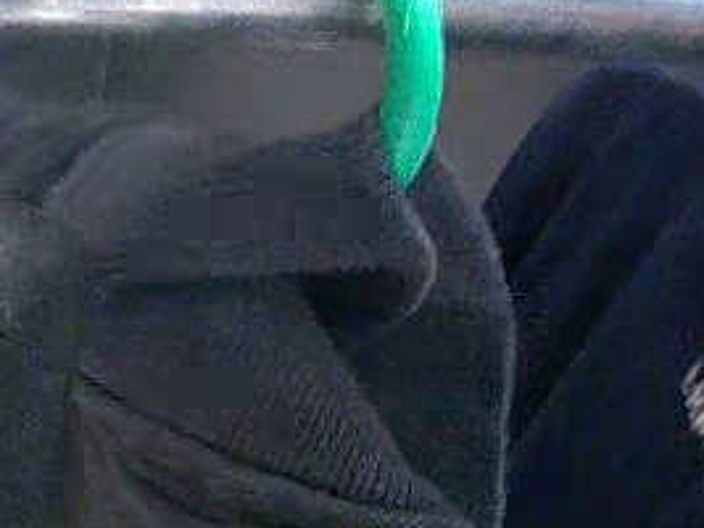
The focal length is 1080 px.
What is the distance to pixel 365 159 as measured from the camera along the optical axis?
0.350 feet

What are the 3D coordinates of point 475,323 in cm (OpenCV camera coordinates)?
(1.5, 0.7, 12.5)

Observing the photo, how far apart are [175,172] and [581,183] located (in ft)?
0.880

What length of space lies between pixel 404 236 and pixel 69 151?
53 mm

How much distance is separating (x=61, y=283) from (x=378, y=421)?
0.042 metres

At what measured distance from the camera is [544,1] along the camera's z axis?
0.113 m

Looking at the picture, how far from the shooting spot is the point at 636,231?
0.341 metres

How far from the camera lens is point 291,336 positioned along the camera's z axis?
116mm

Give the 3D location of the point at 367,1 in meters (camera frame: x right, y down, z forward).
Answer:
(0.002, -0.026, 0.102)

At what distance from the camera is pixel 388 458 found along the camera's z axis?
11.7 centimetres

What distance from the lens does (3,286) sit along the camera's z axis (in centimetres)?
8.0

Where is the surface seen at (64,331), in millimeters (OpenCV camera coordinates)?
(-24, 6, 91)

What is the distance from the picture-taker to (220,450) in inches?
4.72

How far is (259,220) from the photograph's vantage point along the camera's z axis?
0.364 ft

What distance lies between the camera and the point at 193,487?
0.122 meters
